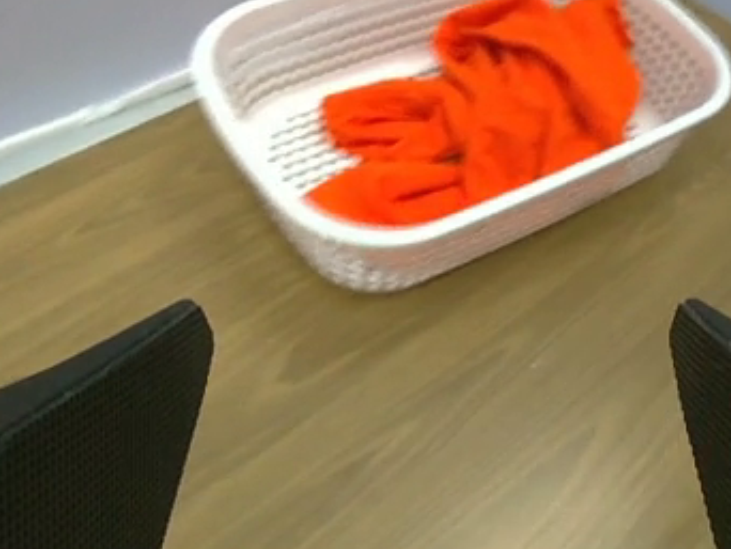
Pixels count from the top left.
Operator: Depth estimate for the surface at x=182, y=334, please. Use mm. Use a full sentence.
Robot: Along the camera's viewing axis, the surface at x=182, y=334 is 142 mm out.
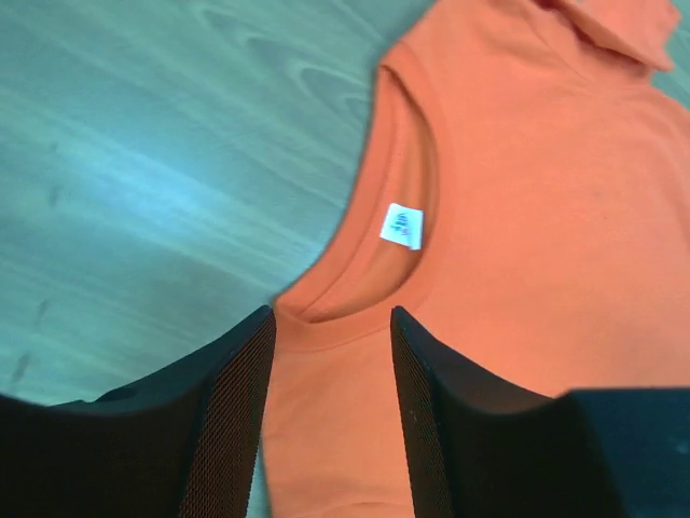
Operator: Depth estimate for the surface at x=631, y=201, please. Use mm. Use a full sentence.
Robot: Along the camera's viewing axis, the surface at x=631, y=201 is 372 mm out.
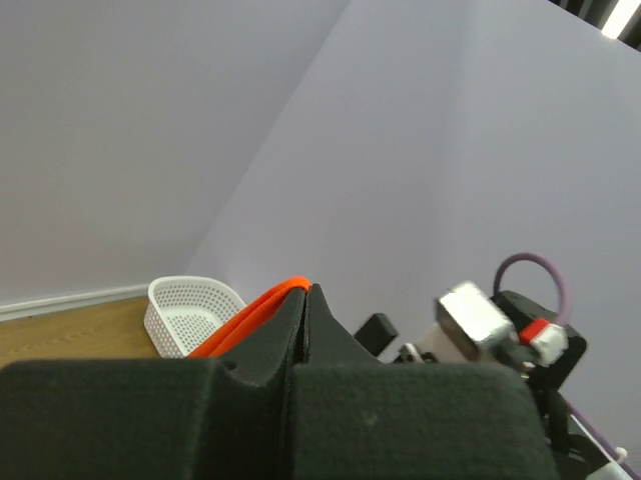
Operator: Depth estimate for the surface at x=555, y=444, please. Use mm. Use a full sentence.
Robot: Along the camera's viewing axis, the surface at x=555, y=444 is 295 mm out.
